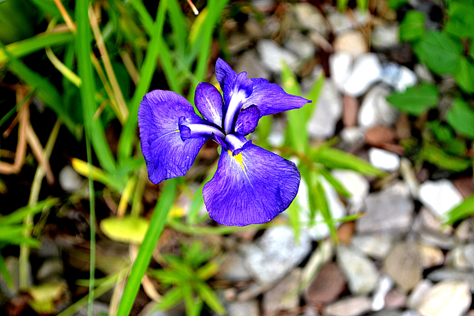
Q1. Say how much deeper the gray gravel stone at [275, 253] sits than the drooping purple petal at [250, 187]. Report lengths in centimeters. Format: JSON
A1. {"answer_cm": 17.6}

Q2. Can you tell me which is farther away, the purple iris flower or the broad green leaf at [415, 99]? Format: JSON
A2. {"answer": "broad green leaf"}

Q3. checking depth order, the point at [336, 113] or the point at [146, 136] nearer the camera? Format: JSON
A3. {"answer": "point at [146, 136]"}

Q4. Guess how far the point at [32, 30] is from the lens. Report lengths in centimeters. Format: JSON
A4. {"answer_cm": 31.5}

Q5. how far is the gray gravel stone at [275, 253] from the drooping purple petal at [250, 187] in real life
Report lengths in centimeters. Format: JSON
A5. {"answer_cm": 19.5}

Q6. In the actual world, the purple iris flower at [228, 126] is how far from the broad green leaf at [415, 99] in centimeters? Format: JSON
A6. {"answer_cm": 21.1}

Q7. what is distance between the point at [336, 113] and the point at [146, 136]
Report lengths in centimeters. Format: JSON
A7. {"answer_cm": 26.0}

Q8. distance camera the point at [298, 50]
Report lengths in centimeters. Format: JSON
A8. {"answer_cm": 41.0}

